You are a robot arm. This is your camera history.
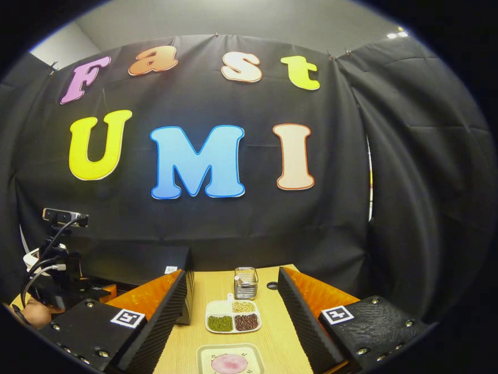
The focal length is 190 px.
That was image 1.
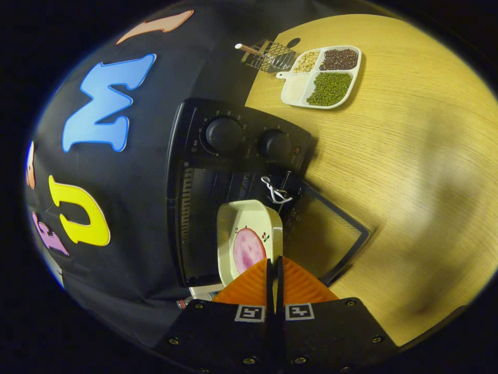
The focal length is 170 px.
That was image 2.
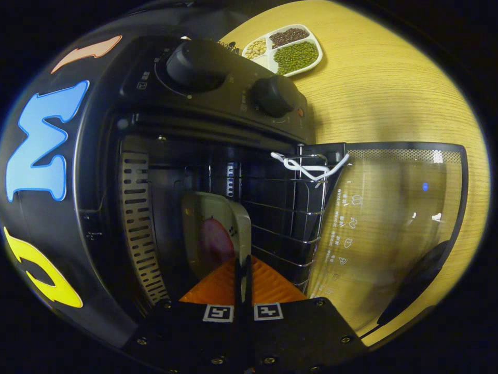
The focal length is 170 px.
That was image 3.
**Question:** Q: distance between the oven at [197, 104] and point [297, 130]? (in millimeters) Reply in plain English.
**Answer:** Best guess: 89 millimeters.

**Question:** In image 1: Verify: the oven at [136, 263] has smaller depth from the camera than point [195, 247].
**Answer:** yes

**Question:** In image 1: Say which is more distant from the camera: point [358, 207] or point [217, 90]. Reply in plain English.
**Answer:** Point [358, 207], by depth.

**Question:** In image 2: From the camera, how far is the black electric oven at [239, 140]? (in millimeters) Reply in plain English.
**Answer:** The black electric oven at [239, 140] sits about 158 millimeters away.

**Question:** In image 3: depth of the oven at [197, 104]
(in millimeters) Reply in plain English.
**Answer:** Its depth is about 71 millimeters.

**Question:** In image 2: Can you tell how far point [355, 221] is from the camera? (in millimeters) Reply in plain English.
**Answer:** 127 millimeters.

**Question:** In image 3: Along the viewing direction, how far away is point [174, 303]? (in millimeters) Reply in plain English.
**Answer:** Approximately 56 millimeters.

